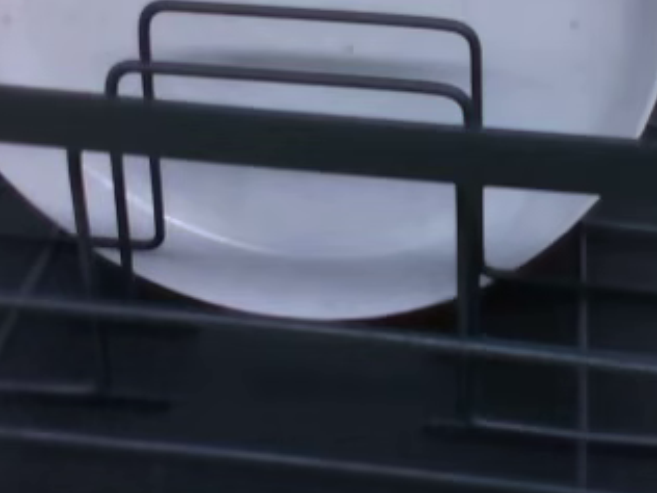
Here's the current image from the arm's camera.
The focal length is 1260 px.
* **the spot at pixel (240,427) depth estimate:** 12.8 inches
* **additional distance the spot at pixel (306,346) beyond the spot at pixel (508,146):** 4.9 inches
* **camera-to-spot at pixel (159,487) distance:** 12.1 inches
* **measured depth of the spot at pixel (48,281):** 14.8 inches
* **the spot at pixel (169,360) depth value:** 13.6 inches
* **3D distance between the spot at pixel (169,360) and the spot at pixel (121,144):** 4.6 inches
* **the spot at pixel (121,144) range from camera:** 9.5 inches
